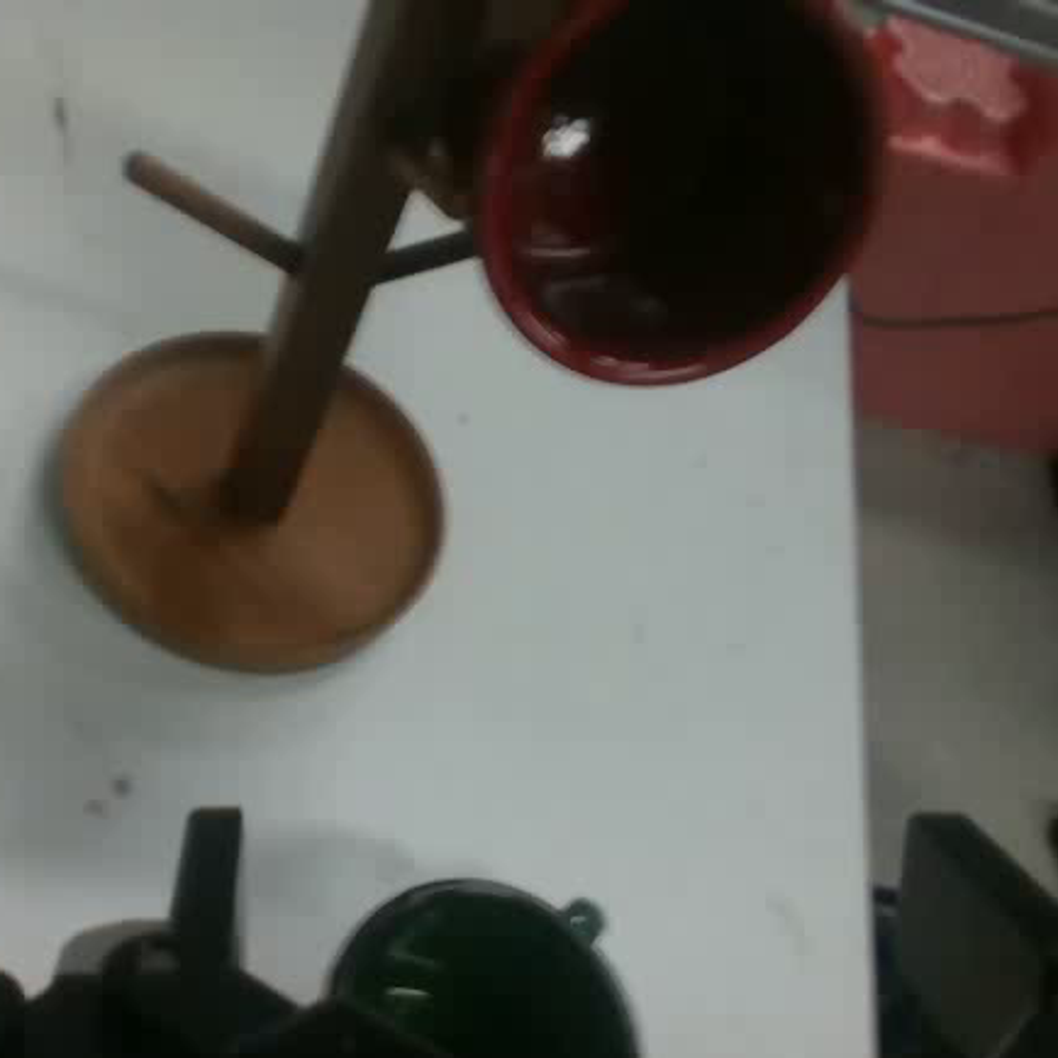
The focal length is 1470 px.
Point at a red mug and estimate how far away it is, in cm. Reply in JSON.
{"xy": [683, 159], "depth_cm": 42.1}
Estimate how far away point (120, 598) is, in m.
0.52
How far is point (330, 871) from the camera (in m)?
0.50
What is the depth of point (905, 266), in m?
1.34
